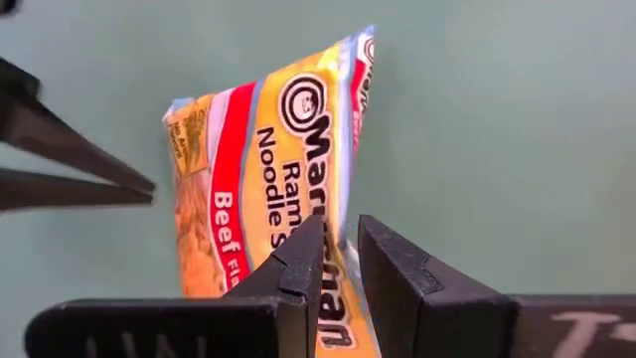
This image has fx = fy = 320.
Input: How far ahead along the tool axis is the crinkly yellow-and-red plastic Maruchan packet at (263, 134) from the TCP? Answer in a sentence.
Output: The approach-axis offset between the TCP and the crinkly yellow-and-red plastic Maruchan packet at (263, 134) is 0.029 metres.
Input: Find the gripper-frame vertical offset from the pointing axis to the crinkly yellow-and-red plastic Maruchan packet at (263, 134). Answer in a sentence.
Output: The up/down move of the end effector in its own frame that lines it up with the crinkly yellow-and-red plastic Maruchan packet at (263, 134) is 0.028 metres up.
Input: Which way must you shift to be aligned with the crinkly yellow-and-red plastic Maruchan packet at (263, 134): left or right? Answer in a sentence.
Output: To line up with the crinkly yellow-and-red plastic Maruchan packet at (263, 134), the gripper must shift left.
